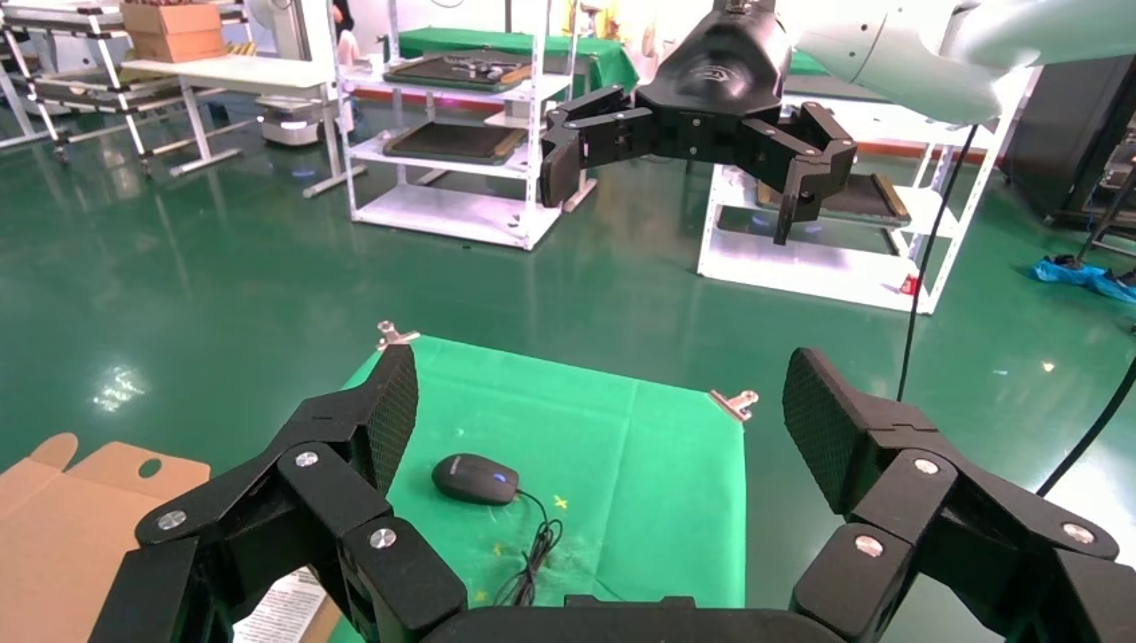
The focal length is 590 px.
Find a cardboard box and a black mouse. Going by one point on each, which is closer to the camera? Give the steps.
Cardboard box: at (176, 32), depth ≈ 280.2 cm
Black mouse: at (478, 481), depth ≈ 67.3 cm
Depths: 67.3 < 280.2
Closer: black mouse
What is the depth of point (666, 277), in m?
2.550
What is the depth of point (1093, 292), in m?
2.546
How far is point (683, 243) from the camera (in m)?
2.851
